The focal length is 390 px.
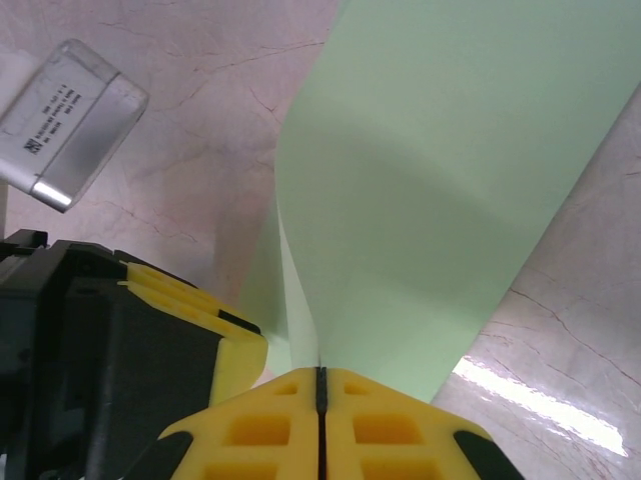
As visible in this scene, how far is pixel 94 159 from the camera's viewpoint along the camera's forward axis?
110mm

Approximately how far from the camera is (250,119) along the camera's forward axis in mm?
173

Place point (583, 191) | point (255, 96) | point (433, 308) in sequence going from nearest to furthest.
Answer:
point (583, 191), point (433, 308), point (255, 96)

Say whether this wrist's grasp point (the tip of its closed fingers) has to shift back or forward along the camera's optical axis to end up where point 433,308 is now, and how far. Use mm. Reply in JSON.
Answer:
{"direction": "forward", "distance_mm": 48}

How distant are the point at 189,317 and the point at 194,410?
3.1 cm

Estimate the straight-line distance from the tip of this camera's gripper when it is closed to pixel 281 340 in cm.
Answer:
8.8

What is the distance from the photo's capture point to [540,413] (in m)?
0.13

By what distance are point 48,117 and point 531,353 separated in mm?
160

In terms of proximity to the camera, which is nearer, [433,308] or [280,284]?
[433,308]

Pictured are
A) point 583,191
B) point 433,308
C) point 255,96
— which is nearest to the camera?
point 583,191

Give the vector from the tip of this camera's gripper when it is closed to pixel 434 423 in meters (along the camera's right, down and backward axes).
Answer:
(0.018, -0.005, 0.028)

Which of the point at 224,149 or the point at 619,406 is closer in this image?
the point at 619,406

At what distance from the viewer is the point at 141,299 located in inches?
4.73

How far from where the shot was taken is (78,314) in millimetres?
112

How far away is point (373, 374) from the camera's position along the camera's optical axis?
155 millimetres

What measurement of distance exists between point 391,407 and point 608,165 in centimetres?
9.6

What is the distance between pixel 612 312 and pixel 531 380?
3.3cm

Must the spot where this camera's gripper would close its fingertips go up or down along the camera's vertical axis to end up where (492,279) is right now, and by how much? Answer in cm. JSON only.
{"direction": "up", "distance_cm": 2.2}

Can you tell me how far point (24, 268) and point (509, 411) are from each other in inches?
6.34

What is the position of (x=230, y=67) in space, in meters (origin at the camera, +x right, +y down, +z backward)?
(-0.038, -0.078, -0.175)

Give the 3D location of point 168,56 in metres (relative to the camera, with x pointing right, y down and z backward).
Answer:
(-0.073, -0.092, -0.194)

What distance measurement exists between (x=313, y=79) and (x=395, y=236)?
70 millimetres

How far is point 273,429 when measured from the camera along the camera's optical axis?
7.0 centimetres

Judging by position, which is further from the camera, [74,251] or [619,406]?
[74,251]

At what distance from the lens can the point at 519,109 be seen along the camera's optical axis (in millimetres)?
121

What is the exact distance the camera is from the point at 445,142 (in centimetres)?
13.3

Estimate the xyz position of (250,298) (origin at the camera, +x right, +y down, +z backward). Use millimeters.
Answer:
(-31, 27, -185)
